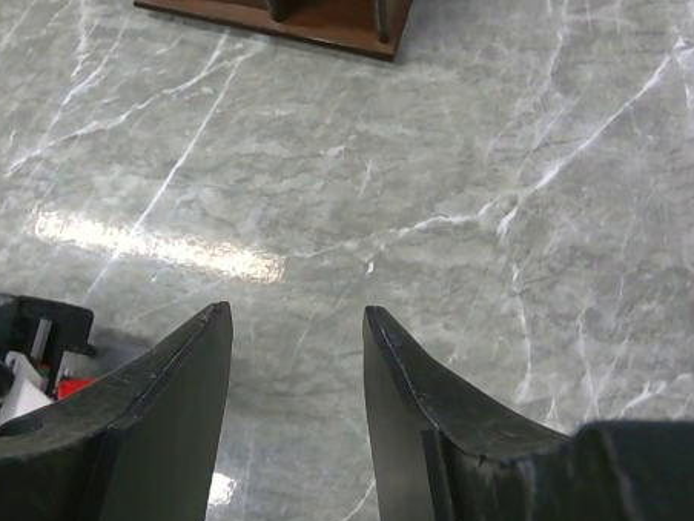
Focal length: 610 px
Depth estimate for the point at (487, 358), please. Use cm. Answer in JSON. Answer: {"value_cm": 38.0}
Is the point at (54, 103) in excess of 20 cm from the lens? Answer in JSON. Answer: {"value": true}
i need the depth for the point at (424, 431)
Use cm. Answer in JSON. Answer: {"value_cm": 7.5}
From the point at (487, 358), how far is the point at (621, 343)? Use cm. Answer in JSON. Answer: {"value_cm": 8.0}
